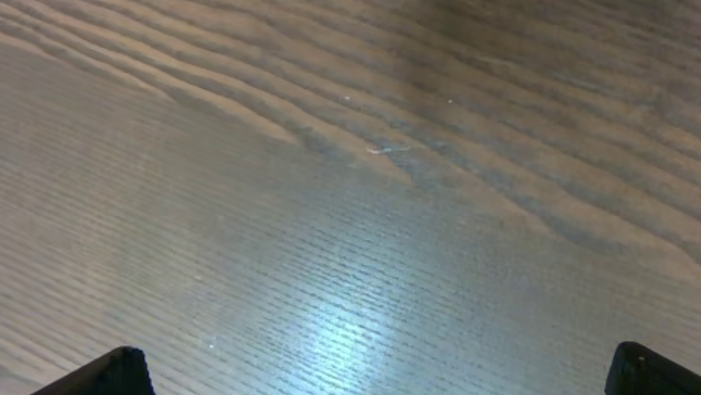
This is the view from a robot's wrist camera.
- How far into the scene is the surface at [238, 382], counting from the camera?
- The depth is 27.0 cm.
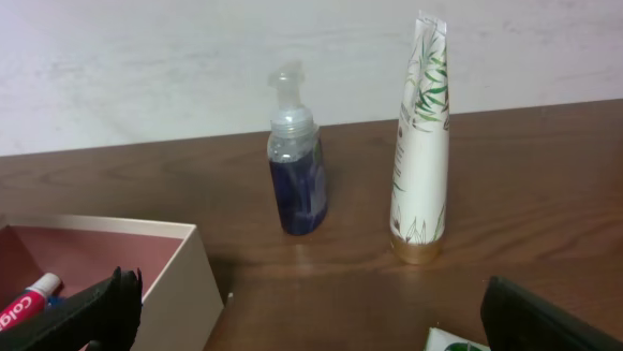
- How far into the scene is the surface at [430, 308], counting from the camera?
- The depth is 28.0 cm.
